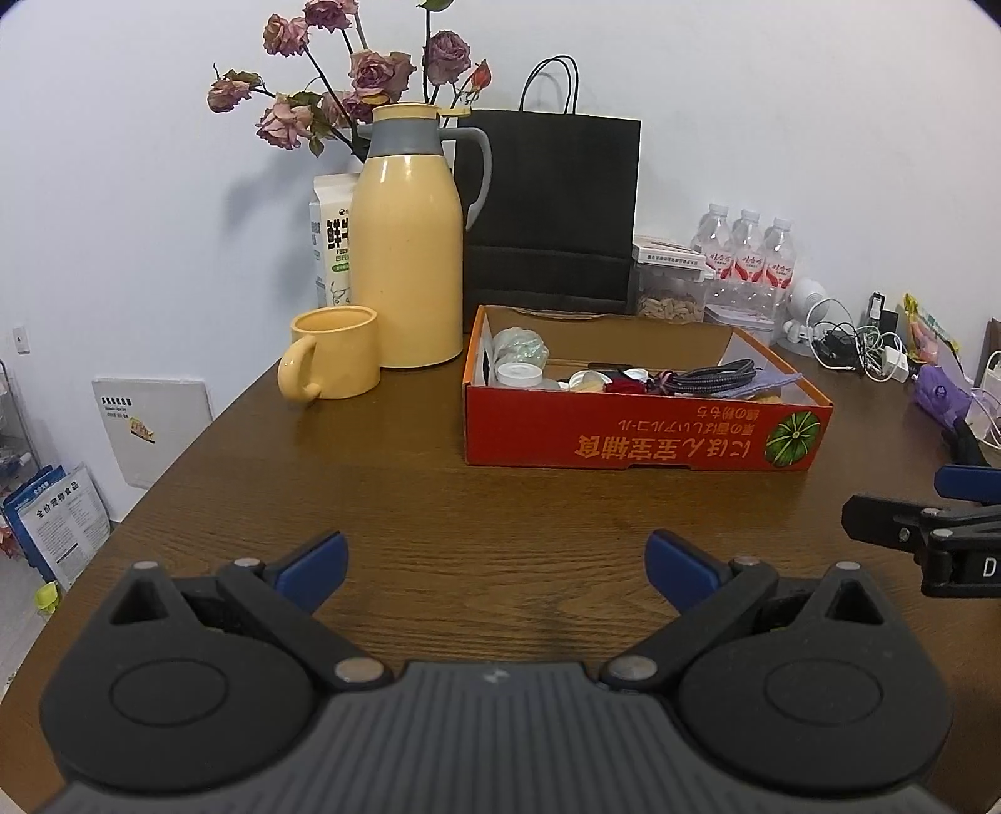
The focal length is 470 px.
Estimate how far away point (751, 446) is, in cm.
35.8
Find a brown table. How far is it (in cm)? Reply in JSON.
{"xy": [501, 533], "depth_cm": 30.4}
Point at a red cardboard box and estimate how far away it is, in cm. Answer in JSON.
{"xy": [632, 439], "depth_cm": 35.6}
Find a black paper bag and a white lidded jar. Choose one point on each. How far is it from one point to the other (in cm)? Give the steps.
Black paper bag: pixel (551, 207), depth ≈ 59.1 cm
White lidded jar: pixel (520, 374), depth ≈ 40.8 cm
Gap in the image plane ≈ 25.5 cm
Depth gap = 59.1 − 40.8 = 18.3 cm
Distance = √(gap in the image plane² + depth gap²) = √(25.5² + 18.3²) = 31.4 cm
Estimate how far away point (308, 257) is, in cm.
73.9
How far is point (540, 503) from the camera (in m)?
0.334
